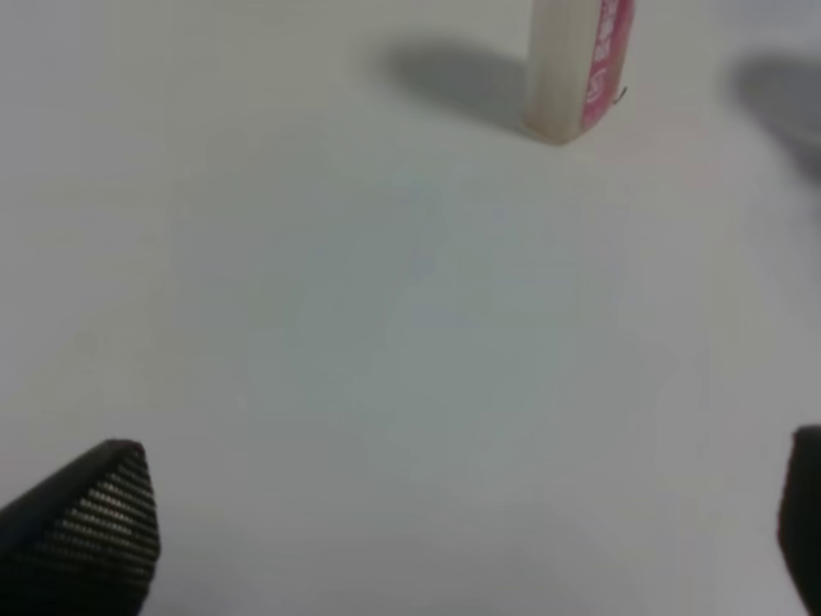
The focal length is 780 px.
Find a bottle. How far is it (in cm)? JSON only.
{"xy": [577, 35], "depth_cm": 41.0}
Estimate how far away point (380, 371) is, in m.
0.37
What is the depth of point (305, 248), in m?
0.43
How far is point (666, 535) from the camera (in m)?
0.32
